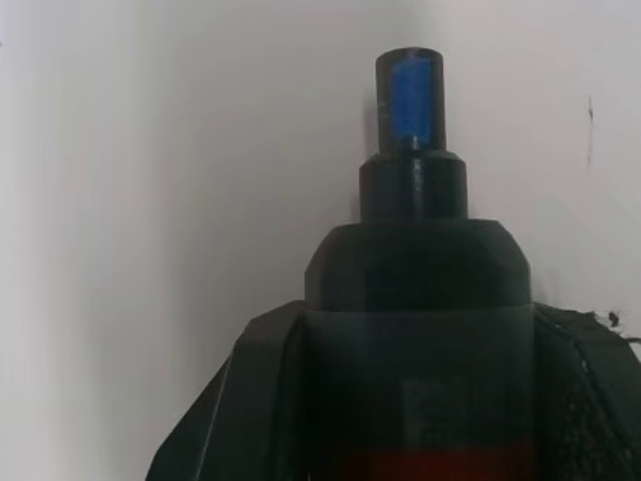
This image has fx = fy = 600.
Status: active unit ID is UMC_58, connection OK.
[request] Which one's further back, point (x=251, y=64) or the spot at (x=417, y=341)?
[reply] point (x=251, y=64)
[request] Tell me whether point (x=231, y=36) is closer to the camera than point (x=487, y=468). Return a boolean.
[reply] false
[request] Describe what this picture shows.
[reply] A dark, stepped cylindrical object with a blue patch near its narrow tip and a reddish band at the bottom sits between black gripper-like parts, against a plain pale surface with a few dark marks.
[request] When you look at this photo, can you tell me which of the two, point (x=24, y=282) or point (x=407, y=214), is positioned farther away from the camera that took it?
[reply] point (x=24, y=282)
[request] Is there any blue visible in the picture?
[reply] Yes, there is.
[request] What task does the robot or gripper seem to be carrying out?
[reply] It seems to be holding or positioning a dark cylindrical tool or part against a pale surface.
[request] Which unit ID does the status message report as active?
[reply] The active unit ID is UMC_58.
